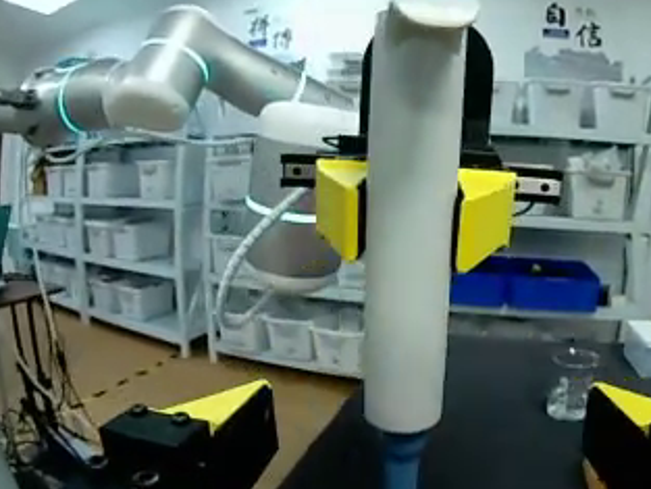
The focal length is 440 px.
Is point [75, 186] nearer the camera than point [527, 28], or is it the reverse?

point [527, 28]

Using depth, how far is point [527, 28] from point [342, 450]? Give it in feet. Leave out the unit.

8.3

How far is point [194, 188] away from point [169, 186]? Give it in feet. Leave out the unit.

0.6

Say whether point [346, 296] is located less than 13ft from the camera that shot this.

Yes

